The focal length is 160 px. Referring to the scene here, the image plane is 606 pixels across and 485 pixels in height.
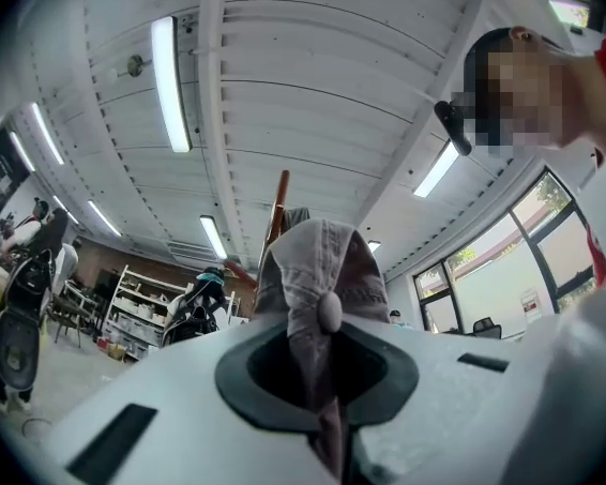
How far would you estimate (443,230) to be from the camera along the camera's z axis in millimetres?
2484

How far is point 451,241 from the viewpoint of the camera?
2.401 m

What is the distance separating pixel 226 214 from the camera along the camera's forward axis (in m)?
2.317

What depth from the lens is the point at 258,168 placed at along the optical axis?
1790 millimetres

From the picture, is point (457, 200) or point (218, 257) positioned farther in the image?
point (218, 257)

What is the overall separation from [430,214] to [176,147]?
348.7 cm

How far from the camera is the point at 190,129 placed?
1.336 meters

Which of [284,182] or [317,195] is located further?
[317,195]

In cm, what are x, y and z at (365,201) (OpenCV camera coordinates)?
(86.1, -56.0, 208.4)

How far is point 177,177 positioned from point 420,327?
5.344m

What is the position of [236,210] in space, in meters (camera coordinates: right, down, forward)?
(-1.061, -0.501, 2.436)

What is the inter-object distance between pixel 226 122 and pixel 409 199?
2481 millimetres

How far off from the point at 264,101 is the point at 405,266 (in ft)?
13.304

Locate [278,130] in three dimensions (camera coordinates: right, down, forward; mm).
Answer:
(-251, -1108, 1389)

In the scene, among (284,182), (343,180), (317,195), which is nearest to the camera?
(284,182)

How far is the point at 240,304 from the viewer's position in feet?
11.918

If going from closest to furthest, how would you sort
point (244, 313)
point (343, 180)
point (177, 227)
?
point (343, 180)
point (177, 227)
point (244, 313)

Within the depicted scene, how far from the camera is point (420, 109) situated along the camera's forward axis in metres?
1.025

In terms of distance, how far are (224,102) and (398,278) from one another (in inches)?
184.34

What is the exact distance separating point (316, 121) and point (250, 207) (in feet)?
5.033

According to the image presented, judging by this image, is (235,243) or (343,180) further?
(235,243)

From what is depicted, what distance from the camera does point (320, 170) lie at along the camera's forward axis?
1758mm

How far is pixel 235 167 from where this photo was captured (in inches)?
70.47
